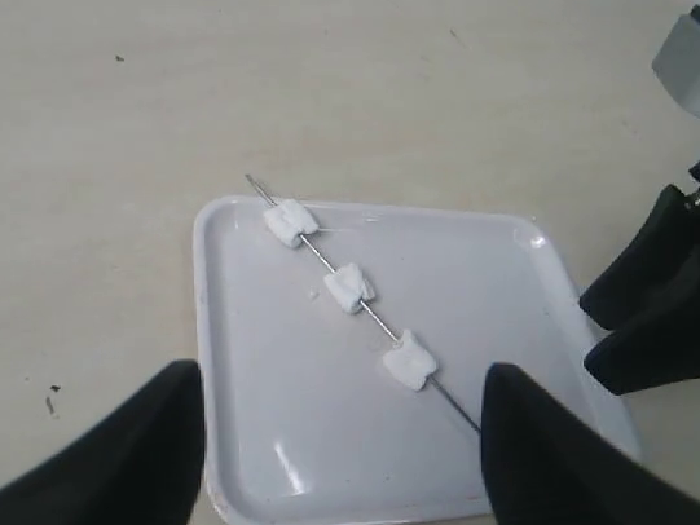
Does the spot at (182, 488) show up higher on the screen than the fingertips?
No.

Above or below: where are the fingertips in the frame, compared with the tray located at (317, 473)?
The fingertips appear above the tray located at (317, 473) in the frame.

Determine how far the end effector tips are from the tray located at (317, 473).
I'd put it at 218 mm.

